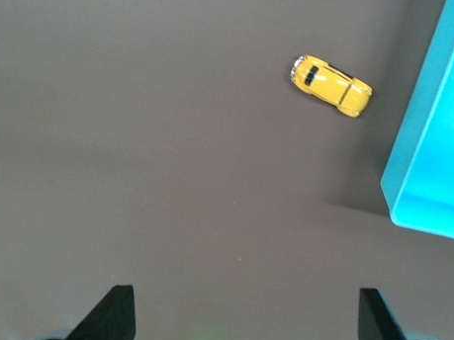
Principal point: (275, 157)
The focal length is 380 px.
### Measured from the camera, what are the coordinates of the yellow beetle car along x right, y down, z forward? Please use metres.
(0.073, -0.093, 0.494)

